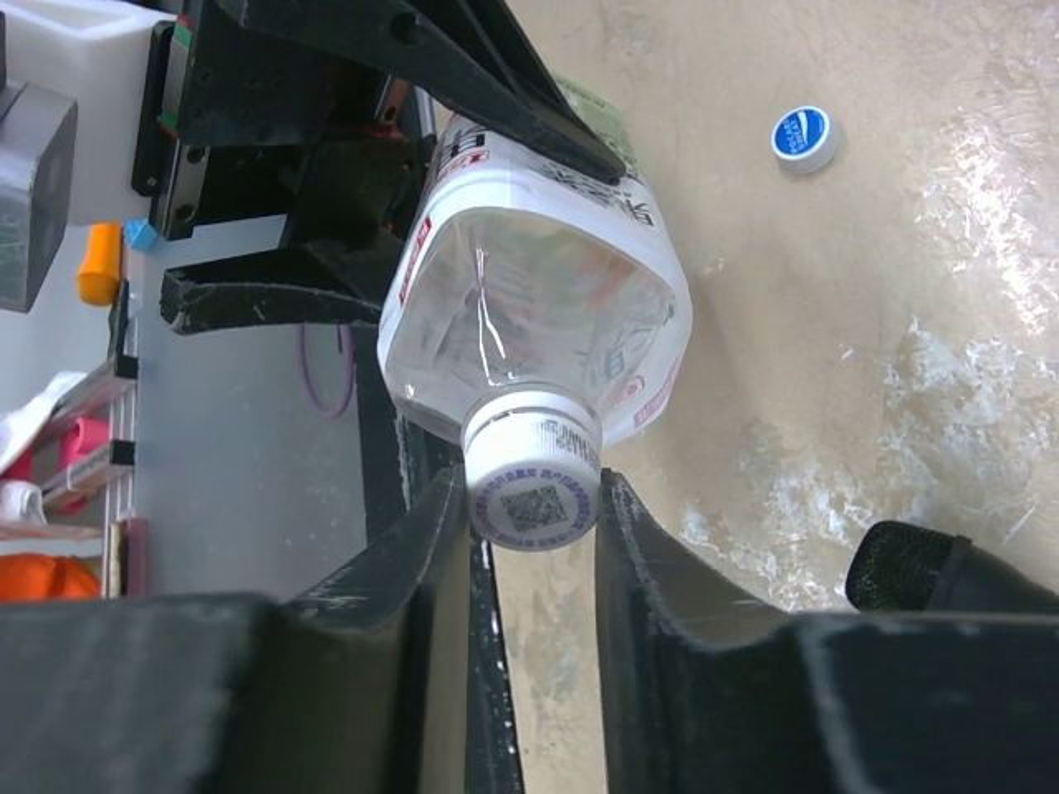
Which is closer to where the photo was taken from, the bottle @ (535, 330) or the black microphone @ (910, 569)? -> The bottle, it seems.
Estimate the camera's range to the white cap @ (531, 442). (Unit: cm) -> Around 13.2 centimeters.
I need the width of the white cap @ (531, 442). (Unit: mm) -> About 28 millimeters.
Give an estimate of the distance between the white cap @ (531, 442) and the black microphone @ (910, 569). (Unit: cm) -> Somewhere around 18.8 centimeters.
